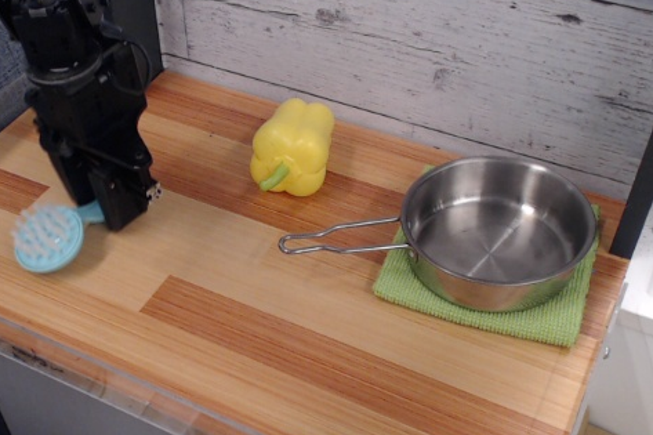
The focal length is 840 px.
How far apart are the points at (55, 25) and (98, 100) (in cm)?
5.1
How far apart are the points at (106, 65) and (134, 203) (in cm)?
9.1
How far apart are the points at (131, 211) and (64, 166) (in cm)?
4.7
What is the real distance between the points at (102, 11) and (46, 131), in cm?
9.3
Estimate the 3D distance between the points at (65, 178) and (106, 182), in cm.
4.9
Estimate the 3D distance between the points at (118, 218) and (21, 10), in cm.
13.1
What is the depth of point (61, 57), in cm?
42.1
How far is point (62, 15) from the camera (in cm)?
40.4
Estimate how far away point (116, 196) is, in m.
0.471
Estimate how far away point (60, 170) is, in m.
0.495
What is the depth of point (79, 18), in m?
0.419
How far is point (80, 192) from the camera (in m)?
0.513
